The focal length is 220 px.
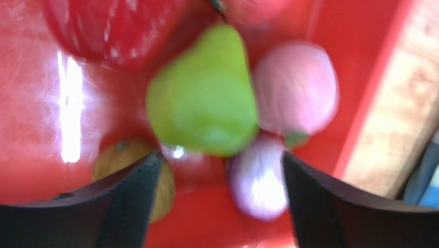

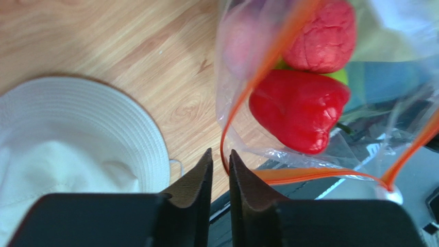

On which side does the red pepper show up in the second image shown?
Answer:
right
